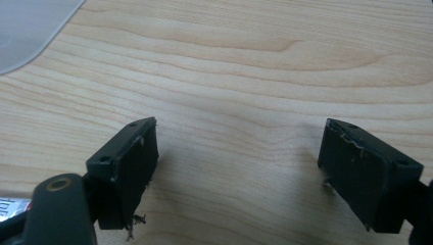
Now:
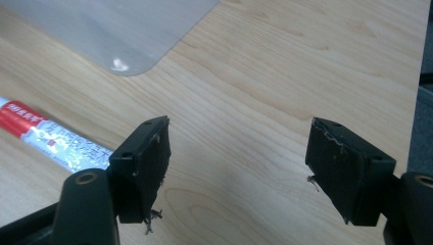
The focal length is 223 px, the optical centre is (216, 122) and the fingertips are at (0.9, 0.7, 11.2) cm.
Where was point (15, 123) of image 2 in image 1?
out of view
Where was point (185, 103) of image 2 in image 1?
[100, 83]
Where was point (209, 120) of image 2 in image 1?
[142, 95]
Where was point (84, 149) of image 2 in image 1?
out of view
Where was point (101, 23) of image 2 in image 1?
out of view
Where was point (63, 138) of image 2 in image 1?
out of view
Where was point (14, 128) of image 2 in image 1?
out of view
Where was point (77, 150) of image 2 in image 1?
out of view
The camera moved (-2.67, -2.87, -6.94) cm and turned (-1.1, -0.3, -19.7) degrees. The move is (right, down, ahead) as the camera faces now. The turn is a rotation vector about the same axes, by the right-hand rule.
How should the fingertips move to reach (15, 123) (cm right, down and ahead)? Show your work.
In image 1: out of view, so can't triangulate
Depth by eye ~ 14.7 cm
Right of the camera ~ -13.4 cm
Down from the camera ~ 0.1 cm
From the fingertips = (right, down, depth) - fingertips = (-13.4, 0.1, 14.7) - (0.9, 0.7, 11.2) = (-14.3, -0.6, 3.5) cm
Between the fingers? no
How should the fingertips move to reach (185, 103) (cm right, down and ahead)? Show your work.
In image 1: (100, 83)
Lens distortion: small
With the camera's turn undone = (100, 83) rotated by (1.1, 0.3, 19.7) degrees = (122, 42)
Disparity in x = 122 - 185 = -63 px
Pixels from centre = 122 - 216 = -94 px
Depth = (focal length * move right - pixels from centre * move ahead) / disparity = (223 * (-2.67) - (-94) * (-6.94)) / (-63) = (-595.41 - 652.36) / (-63) = -1247.77 / (-63) = 19.8 cm
Right of the camera = (x - centre x) * depth / focal length = (185 - 216) * 19.8 / 223 = -2.8 cm
Down from the camera = (y - centre y) * depth / focal length = (103 - 122) * 19.8 / 223 = -1.7 cm
From the fingertips = (right, down, depth) - fingertips = (-2.8, -1.7, 19.8) - (0.9, 0.7, 11.2) = (-3.7, -2.4, 8.6) cm
Between the fingers? no
